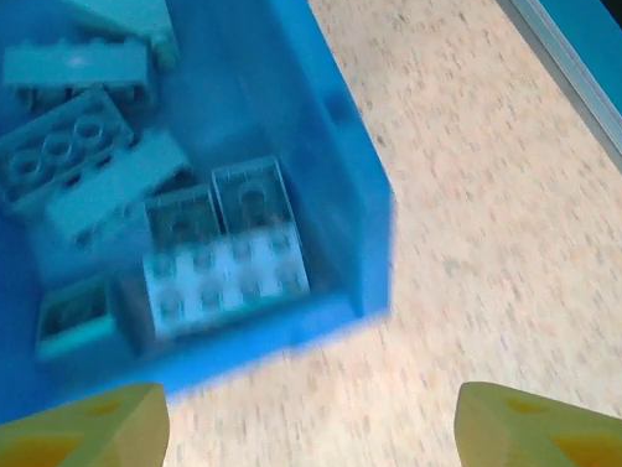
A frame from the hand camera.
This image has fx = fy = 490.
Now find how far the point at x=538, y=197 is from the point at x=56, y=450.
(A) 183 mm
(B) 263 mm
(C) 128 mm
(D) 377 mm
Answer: B
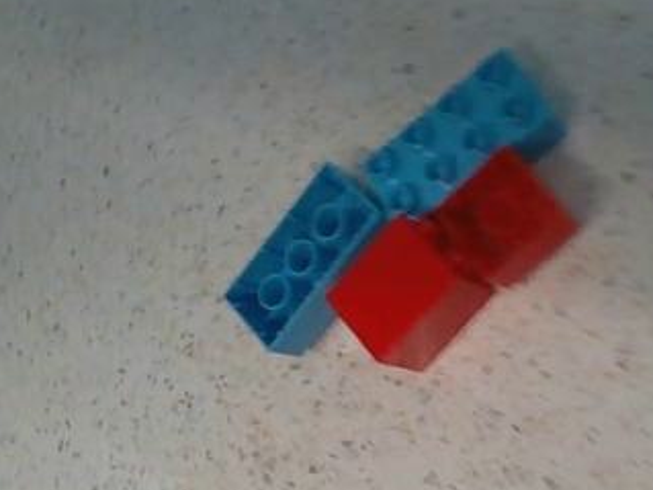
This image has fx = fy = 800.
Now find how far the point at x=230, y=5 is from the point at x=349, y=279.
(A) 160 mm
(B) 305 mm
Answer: A
